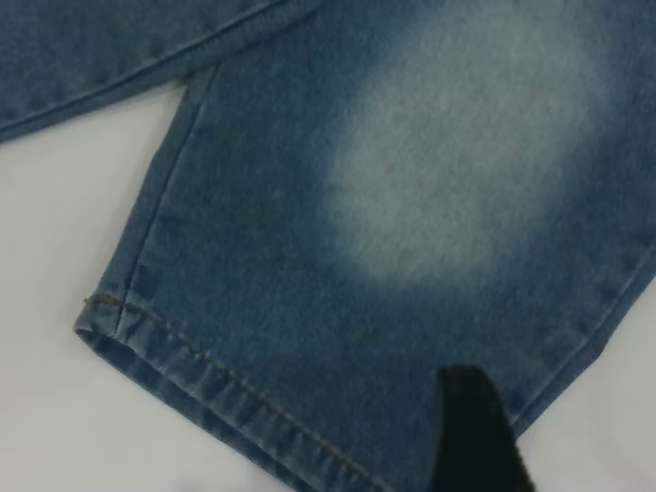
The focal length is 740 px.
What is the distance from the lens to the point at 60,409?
0.317 metres

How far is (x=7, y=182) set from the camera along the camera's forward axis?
330 mm

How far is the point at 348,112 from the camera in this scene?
13.34 inches

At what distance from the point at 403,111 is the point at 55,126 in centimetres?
15.6

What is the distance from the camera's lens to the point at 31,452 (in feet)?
1.028

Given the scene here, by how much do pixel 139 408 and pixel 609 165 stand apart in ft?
0.771

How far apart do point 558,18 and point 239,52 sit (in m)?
0.149

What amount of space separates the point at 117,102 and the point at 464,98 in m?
0.157

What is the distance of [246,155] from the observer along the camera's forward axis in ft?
1.093

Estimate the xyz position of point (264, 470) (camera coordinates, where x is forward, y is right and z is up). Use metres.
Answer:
(0.319, -0.027, -0.097)

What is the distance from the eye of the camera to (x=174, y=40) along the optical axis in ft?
1.105

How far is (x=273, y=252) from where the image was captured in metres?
0.328

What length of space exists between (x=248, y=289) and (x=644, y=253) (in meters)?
0.178

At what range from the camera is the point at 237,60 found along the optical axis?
33.8cm

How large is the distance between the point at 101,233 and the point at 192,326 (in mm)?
59

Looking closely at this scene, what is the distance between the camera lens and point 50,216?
329 mm

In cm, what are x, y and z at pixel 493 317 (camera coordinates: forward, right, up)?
(33.1, 7.3, -3.2)

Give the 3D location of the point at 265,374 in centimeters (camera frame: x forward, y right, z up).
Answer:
(32.2, -2.7, -5.6)
